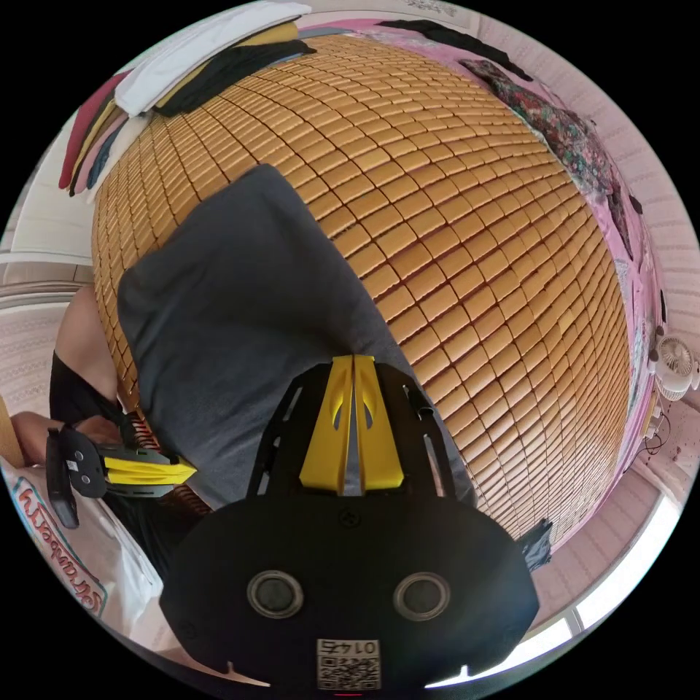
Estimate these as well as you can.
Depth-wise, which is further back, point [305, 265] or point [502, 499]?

point [502, 499]

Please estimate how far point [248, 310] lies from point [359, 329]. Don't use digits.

ten centimetres

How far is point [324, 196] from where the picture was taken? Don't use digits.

sixteen centimetres

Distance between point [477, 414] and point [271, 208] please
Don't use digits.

twenty-nine centimetres

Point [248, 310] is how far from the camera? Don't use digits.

seventeen centimetres

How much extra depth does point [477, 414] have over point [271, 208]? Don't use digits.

three centimetres

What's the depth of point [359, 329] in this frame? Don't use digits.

seventeen centimetres

